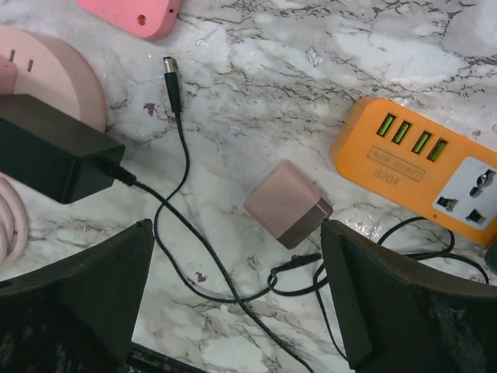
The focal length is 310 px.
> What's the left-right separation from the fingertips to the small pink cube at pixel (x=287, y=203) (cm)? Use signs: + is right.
+2.9
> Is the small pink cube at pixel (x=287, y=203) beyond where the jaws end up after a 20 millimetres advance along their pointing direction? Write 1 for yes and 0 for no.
1
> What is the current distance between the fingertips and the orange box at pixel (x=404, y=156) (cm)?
10.1
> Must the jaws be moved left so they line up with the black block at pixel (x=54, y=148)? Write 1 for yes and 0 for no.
1
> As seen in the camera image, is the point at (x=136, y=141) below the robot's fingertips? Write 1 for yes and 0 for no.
0
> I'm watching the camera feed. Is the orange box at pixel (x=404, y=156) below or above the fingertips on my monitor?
above
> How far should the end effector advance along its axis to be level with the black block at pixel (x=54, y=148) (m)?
0.034
